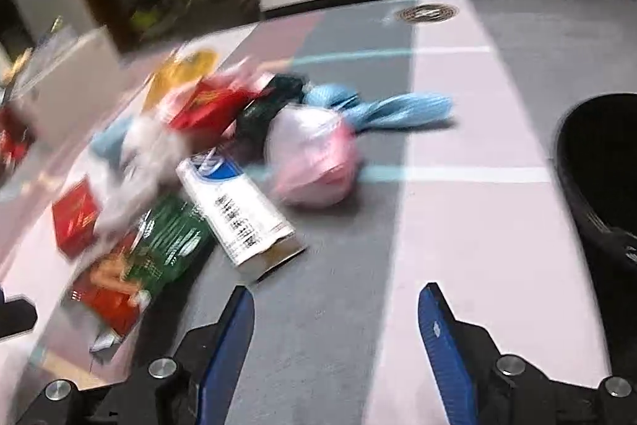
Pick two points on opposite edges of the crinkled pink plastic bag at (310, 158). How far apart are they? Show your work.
Real span ~ 6.6 cm
Opposite edges: (305, 205), (317, 108)
Apparent span = sqrt((317 - 305)**2 + (205 - 108)**2) = 98 px
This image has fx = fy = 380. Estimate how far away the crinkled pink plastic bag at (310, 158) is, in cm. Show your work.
Depth = focal length * real span / apparent span = 380 * 6.6 / 98 = 25.6 cm
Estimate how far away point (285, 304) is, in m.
0.22
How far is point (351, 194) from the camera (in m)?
0.28
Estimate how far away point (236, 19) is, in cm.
169.9
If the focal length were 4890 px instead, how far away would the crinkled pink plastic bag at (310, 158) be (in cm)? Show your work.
Depth = focal length * real span / apparent span = 4890 * 6.6 / 98 = 329.3 cm
